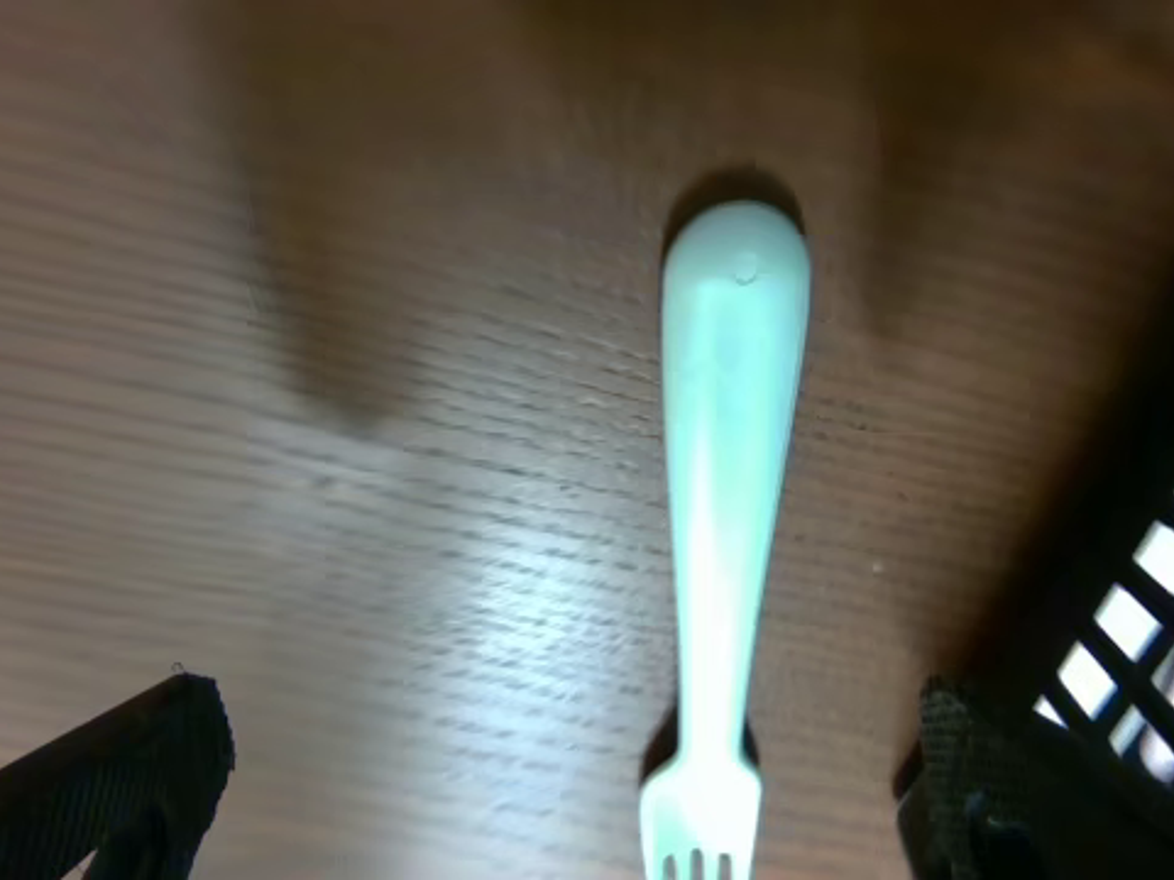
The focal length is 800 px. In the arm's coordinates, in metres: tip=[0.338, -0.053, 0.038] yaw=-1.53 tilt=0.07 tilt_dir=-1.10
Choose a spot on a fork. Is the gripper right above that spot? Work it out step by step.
Fork: at (737, 265)
Spot straight below the gripper: (542, 514)
Offset right in the picture ≈ 0.029 m
Offset up in the picture ≈ 0.046 m
Picture right, in the arm's axes = (cos(yaw), sin(yaw)) = (cos(-1.53), sin(-1.53)) = (0.041, -0.999)
Picture up, in the arm's axes = (-sin(yaw), cos(yaw)) = (0.999, 0.041)
Move = offset right × picture right + offset up × picture up = 0.029 × (0.041, -0.999) + 0.046 × (0.999, 0.041) = (0.047, -0.027) m
Goal = tip + move = (0.338, -0.053) + (0.047, -0.027) = (0.385, -0.080) m
Length of the move = √(0.047² + (-0.027)²) = 0.054 m
Lined up (within 0.02 m)? 0.054 ≥ 0.02, so no
